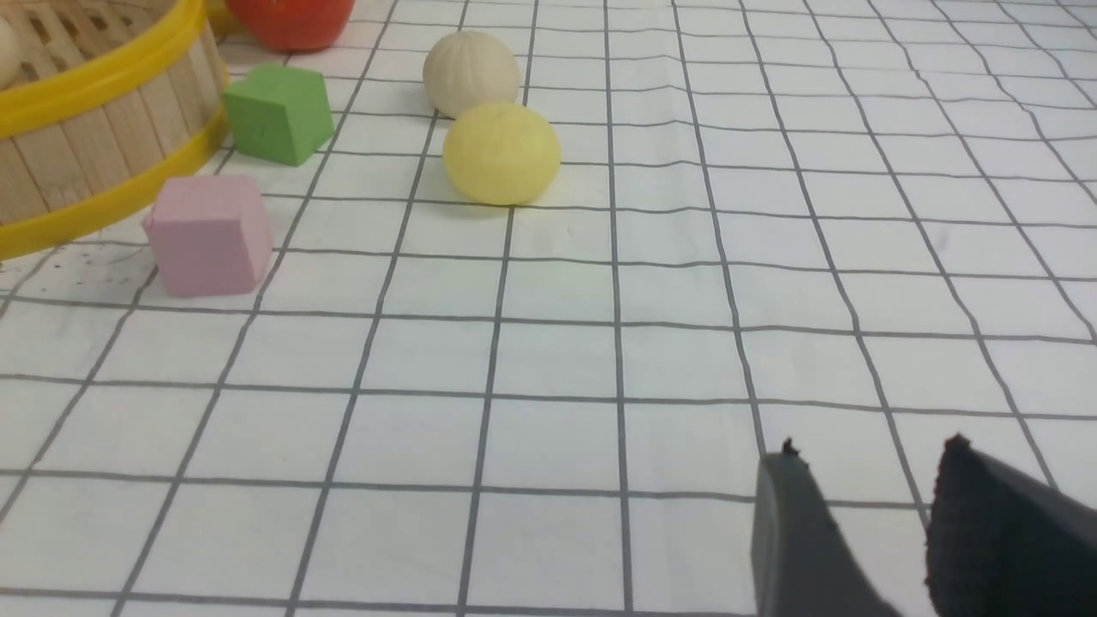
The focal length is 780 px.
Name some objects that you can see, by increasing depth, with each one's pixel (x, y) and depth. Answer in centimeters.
- pink cube: [208, 236], 29.7 cm
- yellow wooden basket: [111, 100], 32.7 cm
- yellow ball: [505, 153], 34.8 cm
- green cube: [278, 113], 36.9 cm
- beige ball: [464, 70], 40.4 cm

